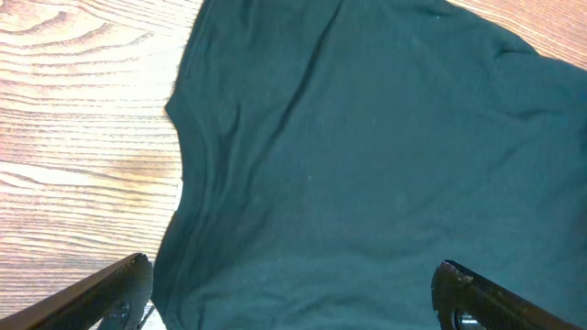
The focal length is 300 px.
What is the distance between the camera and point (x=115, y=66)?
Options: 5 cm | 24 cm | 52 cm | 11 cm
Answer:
24 cm
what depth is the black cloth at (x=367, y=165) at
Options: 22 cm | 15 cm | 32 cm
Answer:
32 cm
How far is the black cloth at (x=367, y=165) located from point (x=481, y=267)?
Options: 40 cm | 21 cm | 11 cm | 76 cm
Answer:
21 cm
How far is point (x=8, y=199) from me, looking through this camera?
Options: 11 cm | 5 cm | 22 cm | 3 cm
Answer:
22 cm
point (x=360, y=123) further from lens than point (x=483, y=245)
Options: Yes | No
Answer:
No
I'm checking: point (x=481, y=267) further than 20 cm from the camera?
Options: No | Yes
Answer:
Yes
